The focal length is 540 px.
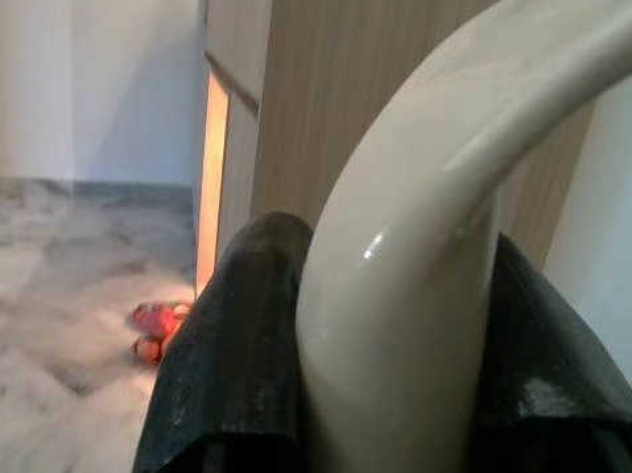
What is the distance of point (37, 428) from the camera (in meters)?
1.045

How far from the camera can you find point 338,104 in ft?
2.151

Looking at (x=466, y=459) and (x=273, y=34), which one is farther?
(x=273, y=34)

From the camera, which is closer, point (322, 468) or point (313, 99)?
point (322, 468)

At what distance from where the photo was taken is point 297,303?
0.204 feet

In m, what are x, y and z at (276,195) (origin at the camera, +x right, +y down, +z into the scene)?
(-0.051, -0.053, 0.688)

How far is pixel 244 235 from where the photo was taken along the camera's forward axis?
0.255ft

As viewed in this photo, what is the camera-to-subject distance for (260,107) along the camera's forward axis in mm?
644

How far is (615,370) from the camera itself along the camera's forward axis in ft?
0.210

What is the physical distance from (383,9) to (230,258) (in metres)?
0.615

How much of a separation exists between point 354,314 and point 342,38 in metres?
0.619

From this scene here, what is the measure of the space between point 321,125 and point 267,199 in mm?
116

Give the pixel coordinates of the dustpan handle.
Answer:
(445,185)

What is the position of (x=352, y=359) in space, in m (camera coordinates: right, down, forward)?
(0.004, 0.013, 0.056)

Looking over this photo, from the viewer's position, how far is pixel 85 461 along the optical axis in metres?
0.989

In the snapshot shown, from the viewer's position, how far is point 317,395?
58 mm

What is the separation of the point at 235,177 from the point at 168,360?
2.520 feet
